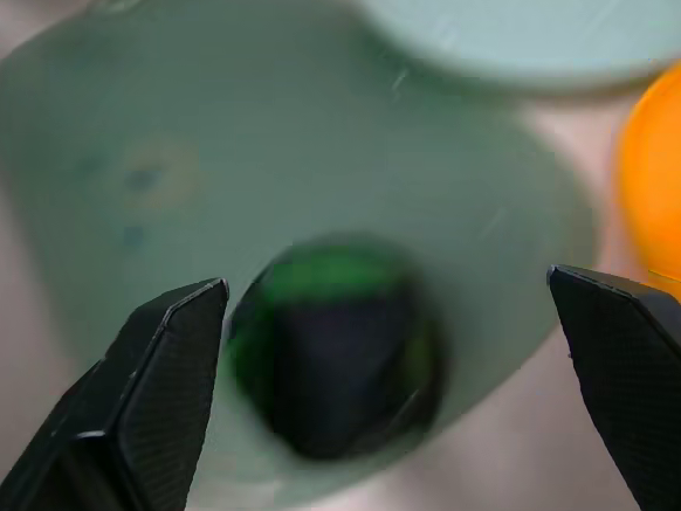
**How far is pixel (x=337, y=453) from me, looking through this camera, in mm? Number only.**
94

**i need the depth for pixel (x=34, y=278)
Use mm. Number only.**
188

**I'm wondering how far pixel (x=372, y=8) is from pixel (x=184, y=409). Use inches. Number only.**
9.5

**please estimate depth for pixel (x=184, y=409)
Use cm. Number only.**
7.4

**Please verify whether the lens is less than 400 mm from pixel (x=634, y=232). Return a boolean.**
True

